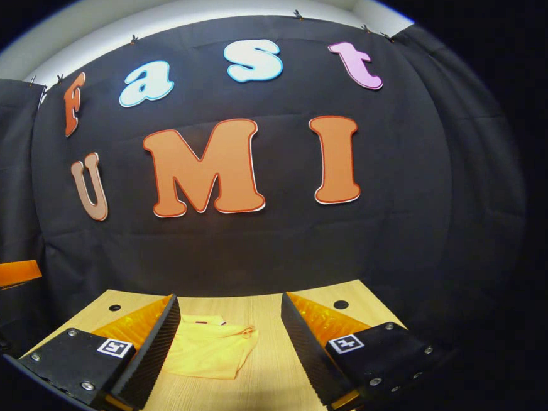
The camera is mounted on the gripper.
- please estimate depth for the shirt at (208, 352)
- 361 millimetres
- quick q: point (191, 301) farther from cam than point (356, 99)?
- yep
- What's the depth of point (188, 203) in this frame?
- 573 millimetres
- Tell me the distance from the camera to point (97, 142).
- 483 millimetres
- distance camera point (75, 181)
- 511 millimetres
- Tell me how far into the scene point (114, 185) sits, measured from the camera.
- 535 millimetres
